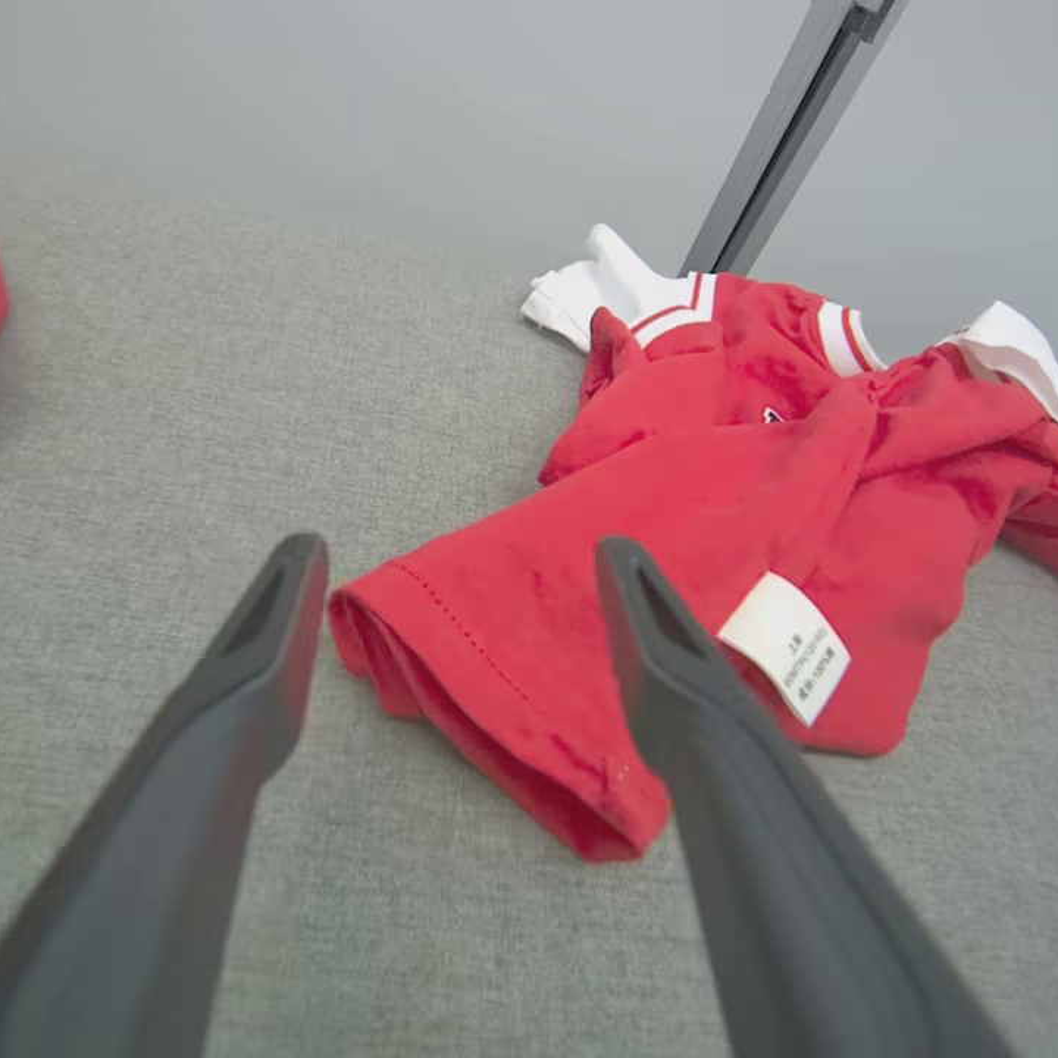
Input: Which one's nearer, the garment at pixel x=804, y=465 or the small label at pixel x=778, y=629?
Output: the small label
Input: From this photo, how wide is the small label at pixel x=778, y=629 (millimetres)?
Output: 32 millimetres
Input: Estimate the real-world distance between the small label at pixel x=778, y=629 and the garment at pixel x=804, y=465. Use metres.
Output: 0.060 metres
